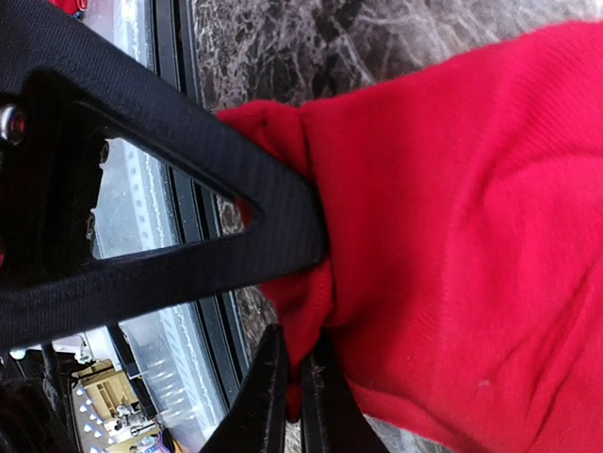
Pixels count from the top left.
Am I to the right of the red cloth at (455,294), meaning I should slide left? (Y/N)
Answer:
N.
